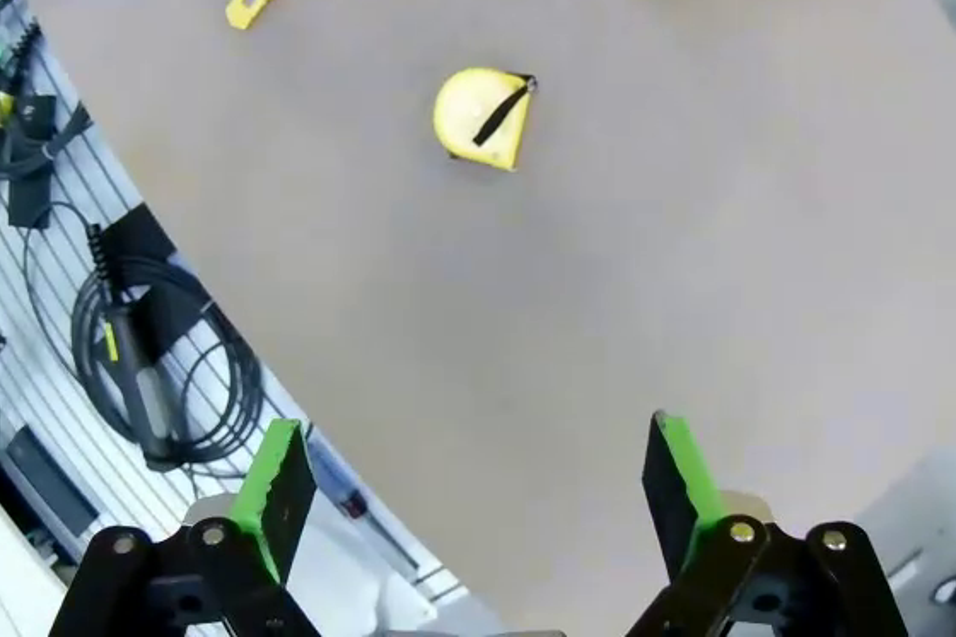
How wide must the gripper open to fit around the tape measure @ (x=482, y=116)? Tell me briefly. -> The estimated width of the tape measure @ (x=482, y=116) is 59 millimeters.
